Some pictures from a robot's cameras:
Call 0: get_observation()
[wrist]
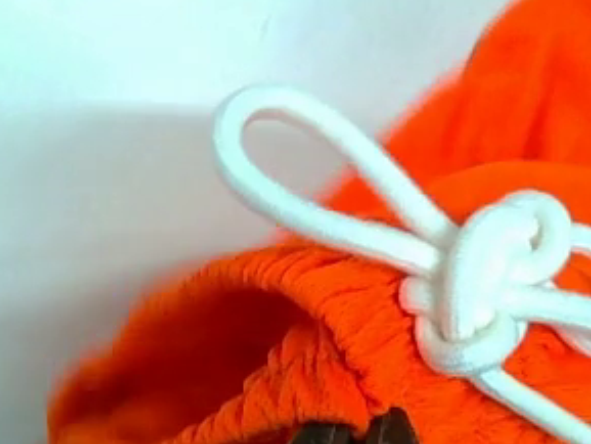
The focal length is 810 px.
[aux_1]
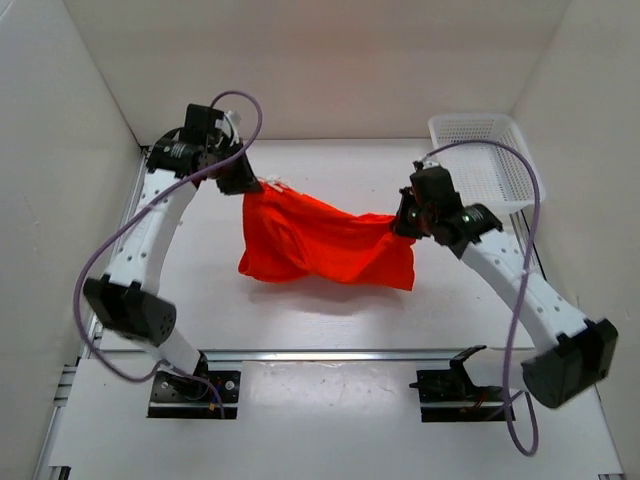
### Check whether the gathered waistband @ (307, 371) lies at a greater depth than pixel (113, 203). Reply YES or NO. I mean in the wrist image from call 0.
NO

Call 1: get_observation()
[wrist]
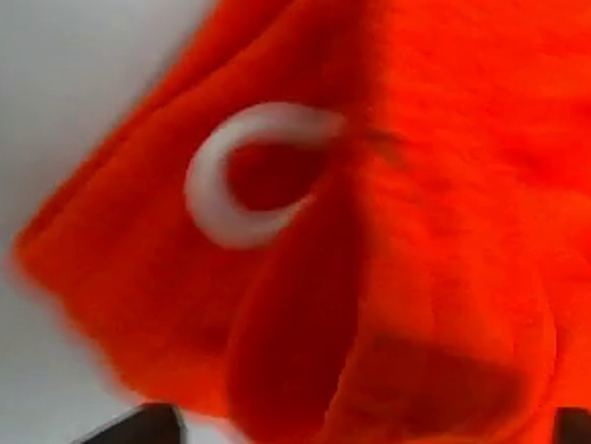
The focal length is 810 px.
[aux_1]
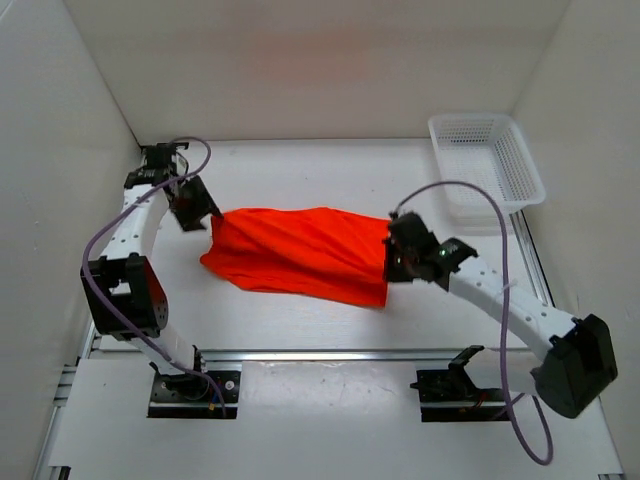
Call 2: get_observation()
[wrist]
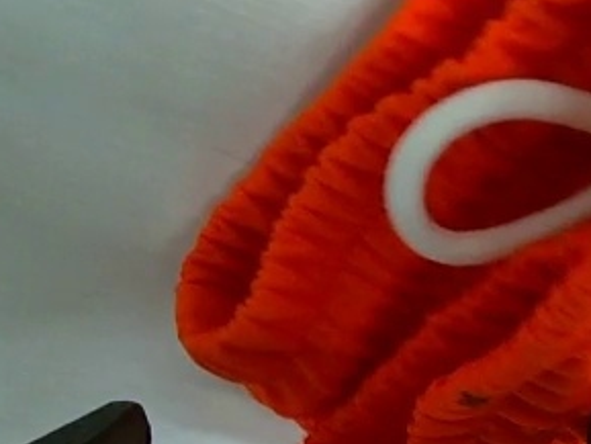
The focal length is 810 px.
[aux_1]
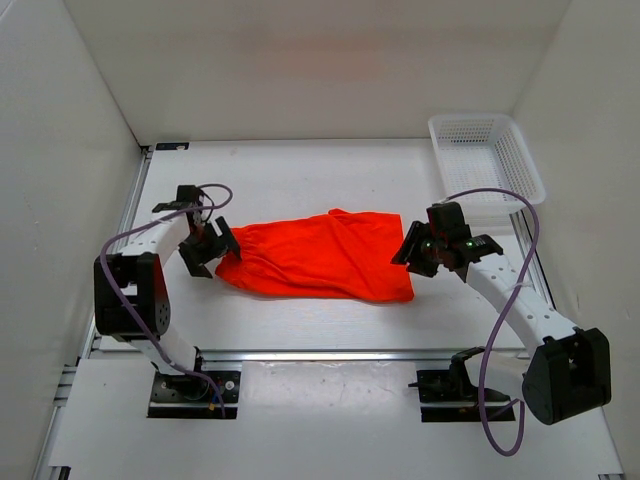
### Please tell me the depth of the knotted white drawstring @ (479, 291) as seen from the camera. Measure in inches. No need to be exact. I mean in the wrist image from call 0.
6 inches

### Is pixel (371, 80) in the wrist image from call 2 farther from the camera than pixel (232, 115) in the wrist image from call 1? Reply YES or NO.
NO

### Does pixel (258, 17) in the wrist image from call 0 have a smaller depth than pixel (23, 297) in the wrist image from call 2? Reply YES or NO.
NO

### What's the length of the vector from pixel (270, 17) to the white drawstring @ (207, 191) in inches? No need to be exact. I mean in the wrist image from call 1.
2 inches

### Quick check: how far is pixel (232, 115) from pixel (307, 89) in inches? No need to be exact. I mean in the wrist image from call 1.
1 inch

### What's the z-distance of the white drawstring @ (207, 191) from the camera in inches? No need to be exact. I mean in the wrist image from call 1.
9 inches

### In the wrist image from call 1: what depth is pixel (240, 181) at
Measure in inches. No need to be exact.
9 inches

